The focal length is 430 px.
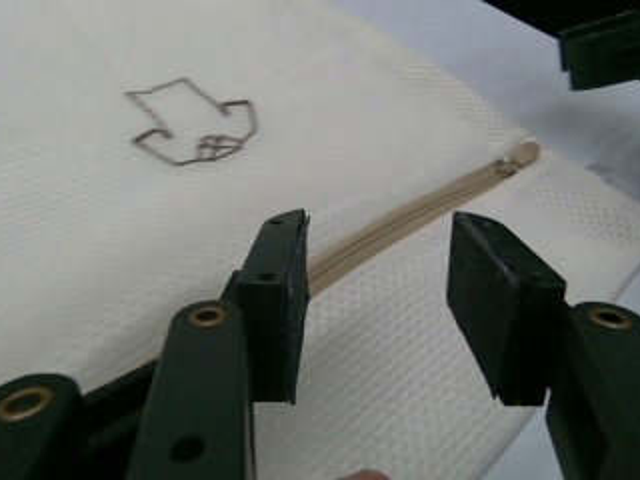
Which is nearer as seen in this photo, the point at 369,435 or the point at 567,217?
the point at 369,435

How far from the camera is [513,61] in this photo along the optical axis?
0.318m

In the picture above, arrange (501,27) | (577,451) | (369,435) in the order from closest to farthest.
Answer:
1. (577,451)
2. (369,435)
3. (501,27)

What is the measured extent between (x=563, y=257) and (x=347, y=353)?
118 millimetres

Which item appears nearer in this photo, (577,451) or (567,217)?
(577,451)

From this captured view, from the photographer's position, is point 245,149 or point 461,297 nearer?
point 461,297

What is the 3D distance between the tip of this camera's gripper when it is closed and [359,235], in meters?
0.074

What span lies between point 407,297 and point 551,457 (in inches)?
2.86

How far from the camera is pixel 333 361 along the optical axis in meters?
0.151

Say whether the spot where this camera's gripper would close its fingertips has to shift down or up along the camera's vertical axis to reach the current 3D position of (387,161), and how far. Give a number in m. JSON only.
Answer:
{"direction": "up", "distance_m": 0.047}

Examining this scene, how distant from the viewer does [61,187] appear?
0.609ft

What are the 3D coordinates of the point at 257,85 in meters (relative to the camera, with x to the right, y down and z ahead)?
(-0.036, -0.088, 0.247)

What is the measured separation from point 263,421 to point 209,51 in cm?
21.6

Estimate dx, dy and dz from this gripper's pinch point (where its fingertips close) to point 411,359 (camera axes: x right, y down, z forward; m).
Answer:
(0.018, 0.036, 0.043)

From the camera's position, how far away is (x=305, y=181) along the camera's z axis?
207 mm

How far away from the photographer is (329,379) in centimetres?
14.6

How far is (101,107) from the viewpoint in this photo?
219mm

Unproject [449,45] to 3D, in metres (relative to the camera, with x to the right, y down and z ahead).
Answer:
(0.096, -0.145, 0.317)

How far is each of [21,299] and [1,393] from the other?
111 millimetres

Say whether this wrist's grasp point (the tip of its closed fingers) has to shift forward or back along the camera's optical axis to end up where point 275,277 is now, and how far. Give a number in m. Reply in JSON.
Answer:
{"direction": "back", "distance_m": 0.032}

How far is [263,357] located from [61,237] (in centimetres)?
12.9

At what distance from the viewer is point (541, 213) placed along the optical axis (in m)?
0.215

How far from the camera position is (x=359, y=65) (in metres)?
0.277

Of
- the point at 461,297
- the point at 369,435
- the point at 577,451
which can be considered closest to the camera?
the point at 577,451

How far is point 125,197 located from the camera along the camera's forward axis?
0.613 ft

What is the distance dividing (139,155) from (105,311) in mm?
84

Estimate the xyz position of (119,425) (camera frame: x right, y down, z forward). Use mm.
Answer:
(-31, 28, 67)
